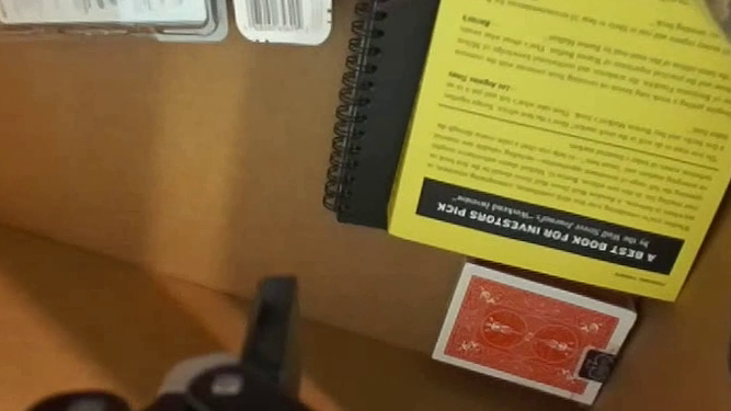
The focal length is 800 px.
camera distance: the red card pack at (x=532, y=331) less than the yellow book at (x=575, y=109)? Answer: No
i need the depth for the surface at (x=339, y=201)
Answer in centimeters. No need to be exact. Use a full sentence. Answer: Relative to the camera, the surface at (x=339, y=201) sits at a depth of 41 centimeters.
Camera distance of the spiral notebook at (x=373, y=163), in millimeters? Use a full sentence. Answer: The camera is separated from the spiral notebook at (x=373, y=163) by 400 millimeters.
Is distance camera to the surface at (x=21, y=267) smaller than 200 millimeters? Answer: No
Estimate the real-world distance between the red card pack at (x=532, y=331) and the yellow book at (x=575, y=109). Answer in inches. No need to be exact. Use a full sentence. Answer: The real-world distance between the red card pack at (x=532, y=331) and the yellow book at (x=575, y=109) is approximately 5 inches.
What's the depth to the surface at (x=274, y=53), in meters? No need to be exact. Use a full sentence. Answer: The camera sees the surface at (x=274, y=53) at a depth of 0.39 meters.
